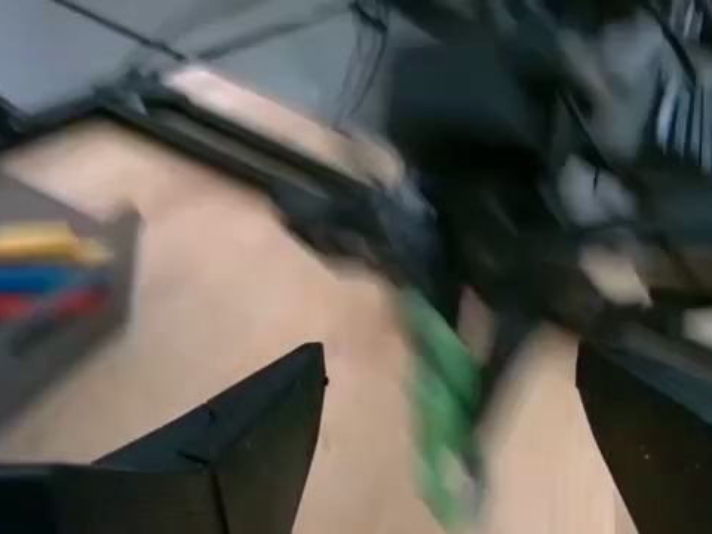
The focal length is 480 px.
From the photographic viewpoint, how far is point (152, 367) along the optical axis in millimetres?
302

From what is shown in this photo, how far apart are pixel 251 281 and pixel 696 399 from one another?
326mm

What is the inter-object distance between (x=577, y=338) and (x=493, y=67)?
0.321 m

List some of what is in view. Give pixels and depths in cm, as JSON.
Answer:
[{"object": "green handles", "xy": [442, 401], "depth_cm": 15.7}]

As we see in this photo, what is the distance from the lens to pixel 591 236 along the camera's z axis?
14.9 centimetres

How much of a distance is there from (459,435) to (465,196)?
3.21 inches

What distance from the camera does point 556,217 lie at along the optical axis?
15.4 centimetres

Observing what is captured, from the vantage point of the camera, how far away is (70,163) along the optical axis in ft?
1.360

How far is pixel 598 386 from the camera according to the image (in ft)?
0.300

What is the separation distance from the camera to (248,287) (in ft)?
1.188

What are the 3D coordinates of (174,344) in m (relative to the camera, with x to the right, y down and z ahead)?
(-0.114, 0.050, 0.316)

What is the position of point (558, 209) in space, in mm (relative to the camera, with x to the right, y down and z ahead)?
(67, -19, 154)

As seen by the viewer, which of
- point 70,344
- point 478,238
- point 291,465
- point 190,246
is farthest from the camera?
point 190,246

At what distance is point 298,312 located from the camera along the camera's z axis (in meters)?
0.355

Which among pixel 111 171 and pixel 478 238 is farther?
pixel 111 171

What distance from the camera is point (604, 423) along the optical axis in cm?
8.9

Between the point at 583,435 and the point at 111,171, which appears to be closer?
the point at 583,435

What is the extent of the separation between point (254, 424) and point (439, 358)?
98 mm
